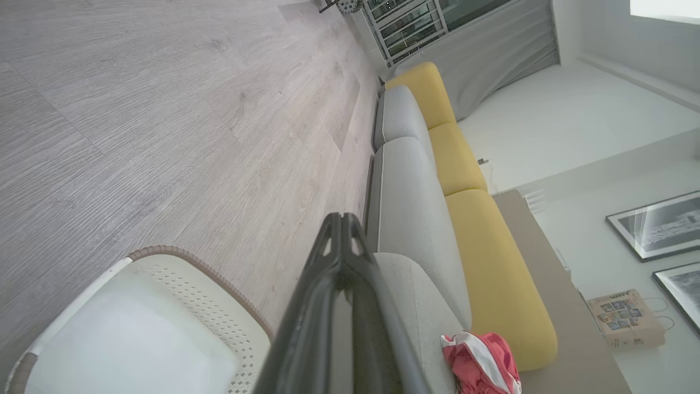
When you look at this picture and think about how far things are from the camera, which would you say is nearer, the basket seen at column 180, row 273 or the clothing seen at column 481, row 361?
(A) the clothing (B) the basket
B
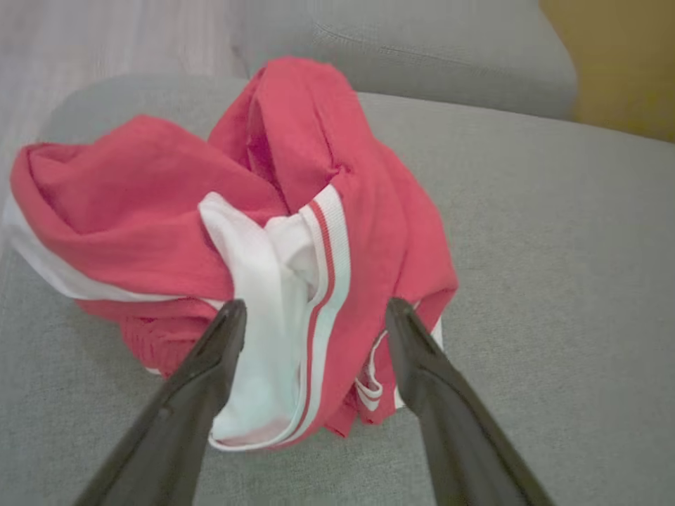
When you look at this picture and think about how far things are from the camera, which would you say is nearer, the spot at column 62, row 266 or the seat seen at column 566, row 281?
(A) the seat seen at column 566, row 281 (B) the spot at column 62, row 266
B
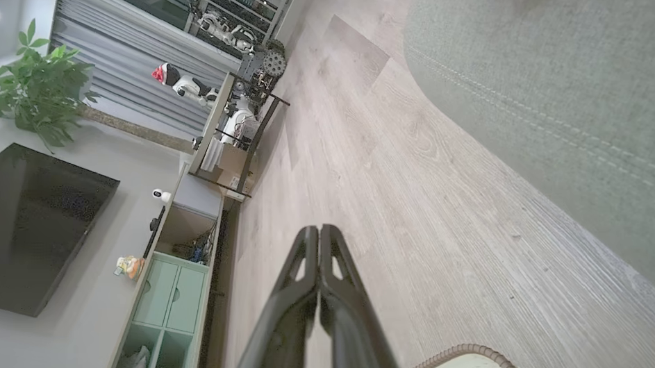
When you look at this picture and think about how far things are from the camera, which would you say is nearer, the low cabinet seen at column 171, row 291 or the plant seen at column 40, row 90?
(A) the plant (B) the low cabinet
B
